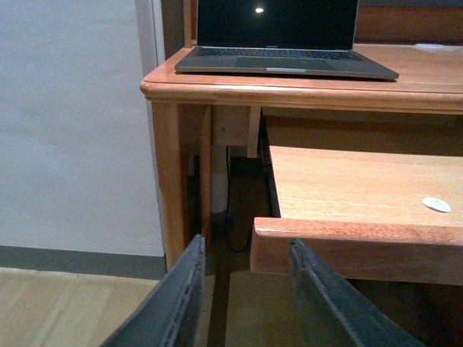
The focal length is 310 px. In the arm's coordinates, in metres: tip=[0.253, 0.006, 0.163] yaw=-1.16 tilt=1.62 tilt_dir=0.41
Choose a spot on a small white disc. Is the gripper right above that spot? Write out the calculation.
Small white disc: at (435, 204)
Going straight down, the gripper lands: below the image
Offset right in the image ~ 0.209 m
Offset up in the image ~ 0.175 m
Image right, in the arm's axes = (cos(yaw), sin(yaw)) = (cos(-1.16), sin(-1.16)) = (0.399, -0.917)
Image up, in the arm's axes = (-sin(yaw), cos(yaw)) = (0.917, 0.399)
Move = offset right * image right + offset up * image up = 0.209 * (0.399, -0.917) + 0.175 * (0.917, 0.399) = (0.244, -0.122) m
New position = tip + move = (0.253, 0.006) + (0.244, -0.122) = (0.497, -0.116) m
Length of the move = sqrt(0.244**2 + (-0.122)**2) = 0.273 m
Lined up (within 0.02 m)? 0.273 >= 0.02, so no
